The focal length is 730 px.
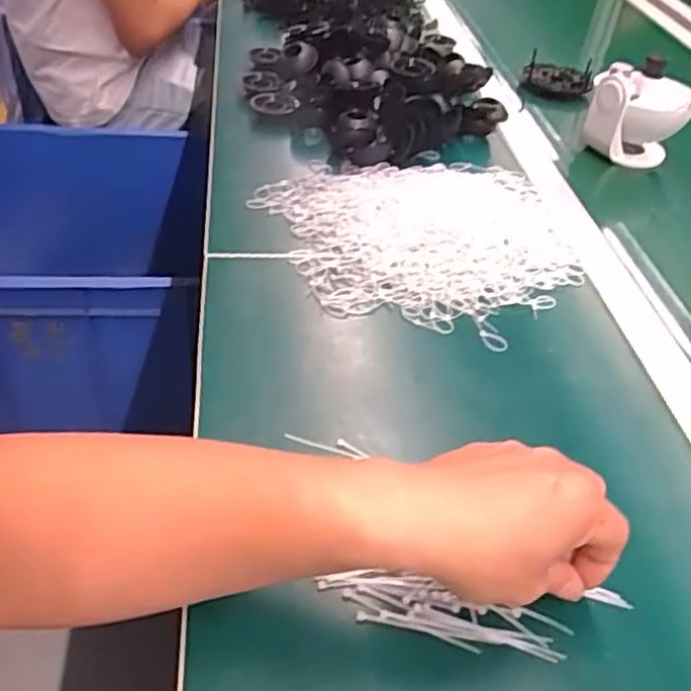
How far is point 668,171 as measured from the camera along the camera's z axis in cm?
86.4

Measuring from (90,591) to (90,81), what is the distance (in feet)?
3.663

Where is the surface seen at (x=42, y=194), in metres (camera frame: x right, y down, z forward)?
(-0.523, -0.261, 1.265)

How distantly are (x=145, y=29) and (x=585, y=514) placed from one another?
1.088 metres

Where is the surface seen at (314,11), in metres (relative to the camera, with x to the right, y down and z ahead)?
(-0.047, -0.504, 1.097)

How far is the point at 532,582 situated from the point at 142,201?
1.116 m

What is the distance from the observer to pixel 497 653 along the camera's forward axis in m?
0.388

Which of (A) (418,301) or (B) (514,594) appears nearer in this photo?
(B) (514,594)

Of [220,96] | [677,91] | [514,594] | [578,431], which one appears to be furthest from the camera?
[220,96]

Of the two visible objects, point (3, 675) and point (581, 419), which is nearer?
point (581, 419)

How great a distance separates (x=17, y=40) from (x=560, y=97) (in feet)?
2.899

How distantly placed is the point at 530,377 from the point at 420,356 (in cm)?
8.5

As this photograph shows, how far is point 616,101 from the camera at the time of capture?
803mm

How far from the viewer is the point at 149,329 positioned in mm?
913

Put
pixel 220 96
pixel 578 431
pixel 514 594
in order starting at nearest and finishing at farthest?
1. pixel 514 594
2. pixel 578 431
3. pixel 220 96

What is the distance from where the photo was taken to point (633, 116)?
2.697 ft

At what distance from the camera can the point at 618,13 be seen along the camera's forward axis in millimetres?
1600

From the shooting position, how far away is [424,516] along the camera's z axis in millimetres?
329

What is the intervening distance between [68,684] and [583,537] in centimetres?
82.0

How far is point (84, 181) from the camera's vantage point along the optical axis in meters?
1.242

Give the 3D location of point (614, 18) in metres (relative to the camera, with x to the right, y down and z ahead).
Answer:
(0.599, -0.727, 1.612)

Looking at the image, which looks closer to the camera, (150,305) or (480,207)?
(480,207)

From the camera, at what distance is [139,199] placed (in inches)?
50.93
